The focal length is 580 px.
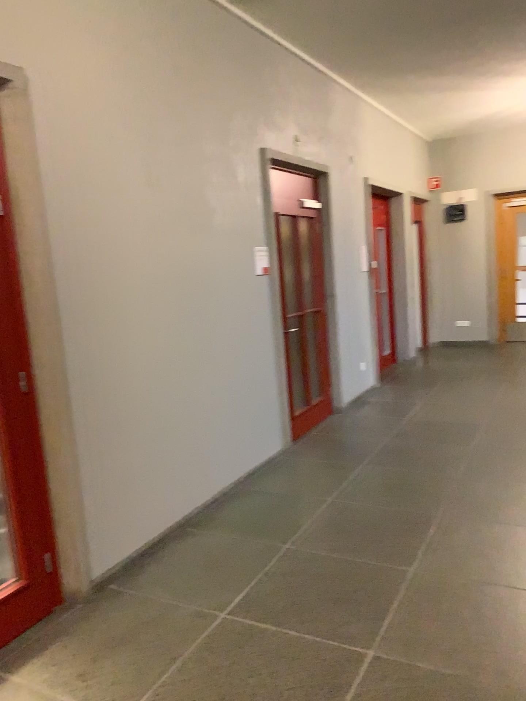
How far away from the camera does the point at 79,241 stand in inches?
114

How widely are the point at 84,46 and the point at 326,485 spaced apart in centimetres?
303

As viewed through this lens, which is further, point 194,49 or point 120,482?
point 194,49

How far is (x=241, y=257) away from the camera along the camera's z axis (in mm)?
4391

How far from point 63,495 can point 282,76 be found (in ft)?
12.8

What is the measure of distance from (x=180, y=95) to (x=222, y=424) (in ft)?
7.19

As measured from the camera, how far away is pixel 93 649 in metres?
2.42

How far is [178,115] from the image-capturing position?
3.64 metres

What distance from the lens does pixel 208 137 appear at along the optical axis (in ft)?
13.0

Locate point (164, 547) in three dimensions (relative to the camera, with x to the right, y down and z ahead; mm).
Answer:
(-545, 1147, 3256)

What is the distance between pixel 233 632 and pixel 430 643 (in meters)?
0.81

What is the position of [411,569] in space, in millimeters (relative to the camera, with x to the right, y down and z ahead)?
(734, 1116, 2861)

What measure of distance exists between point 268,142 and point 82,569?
3.48 metres

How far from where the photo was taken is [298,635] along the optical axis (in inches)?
94.8

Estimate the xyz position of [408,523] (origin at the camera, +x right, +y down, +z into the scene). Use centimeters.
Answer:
(85, 104, 336)

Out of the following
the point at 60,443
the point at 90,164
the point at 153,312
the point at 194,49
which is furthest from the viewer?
the point at 194,49

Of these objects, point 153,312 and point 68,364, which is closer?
point 68,364

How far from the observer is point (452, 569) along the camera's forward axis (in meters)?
2.83

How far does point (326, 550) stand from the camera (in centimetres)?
311

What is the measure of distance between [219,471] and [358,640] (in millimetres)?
1860

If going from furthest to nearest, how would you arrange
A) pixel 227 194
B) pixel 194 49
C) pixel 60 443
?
pixel 227 194
pixel 194 49
pixel 60 443

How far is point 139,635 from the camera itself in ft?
8.18

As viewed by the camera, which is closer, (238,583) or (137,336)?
(238,583)
